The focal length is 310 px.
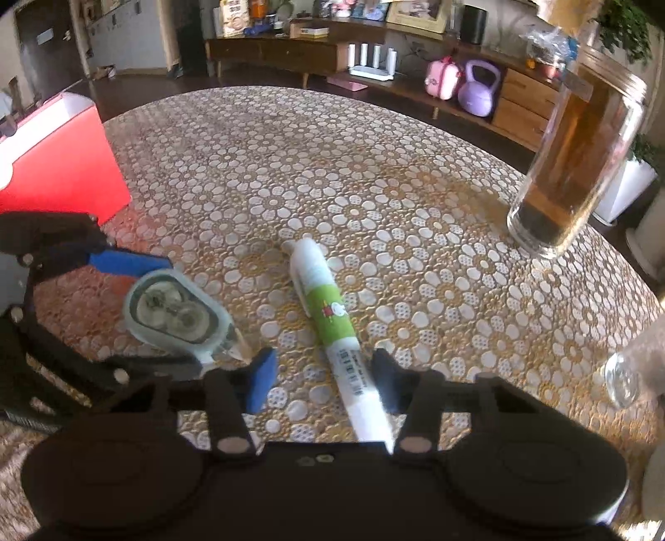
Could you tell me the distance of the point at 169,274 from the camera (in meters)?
0.18

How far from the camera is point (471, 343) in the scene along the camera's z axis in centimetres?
17.4

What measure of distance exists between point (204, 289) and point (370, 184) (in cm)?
16.3

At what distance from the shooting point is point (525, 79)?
2.776 feet

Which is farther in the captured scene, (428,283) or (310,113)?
(310,113)

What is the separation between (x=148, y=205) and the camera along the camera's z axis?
247mm

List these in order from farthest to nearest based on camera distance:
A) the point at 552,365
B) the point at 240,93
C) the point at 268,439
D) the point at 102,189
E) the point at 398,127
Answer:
the point at 240,93 → the point at 398,127 → the point at 102,189 → the point at 552,365 → the point at 268,439

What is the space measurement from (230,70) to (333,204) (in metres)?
2.47

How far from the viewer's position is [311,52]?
1.35 m

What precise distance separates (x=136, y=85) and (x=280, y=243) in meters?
3.21

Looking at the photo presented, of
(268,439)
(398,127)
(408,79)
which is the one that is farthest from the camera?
(408,79)

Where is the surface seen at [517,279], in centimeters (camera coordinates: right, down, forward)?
(14.5, -0.3, 20.3)

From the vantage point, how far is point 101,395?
0.10m

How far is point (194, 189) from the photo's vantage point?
25.8cm

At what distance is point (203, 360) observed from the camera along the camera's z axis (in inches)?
6.23

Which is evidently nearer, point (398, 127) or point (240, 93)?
point (398, 127)

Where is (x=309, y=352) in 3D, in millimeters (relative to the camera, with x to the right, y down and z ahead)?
(-9, 39, 171)

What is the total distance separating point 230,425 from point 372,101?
1.79 meters

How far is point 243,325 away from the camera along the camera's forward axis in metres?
0.18

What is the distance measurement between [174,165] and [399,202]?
23.3 cm

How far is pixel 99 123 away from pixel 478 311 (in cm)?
32.3

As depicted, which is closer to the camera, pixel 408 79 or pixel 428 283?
pixel 428 283

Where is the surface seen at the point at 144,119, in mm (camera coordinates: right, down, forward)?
(-291, -261, 380)
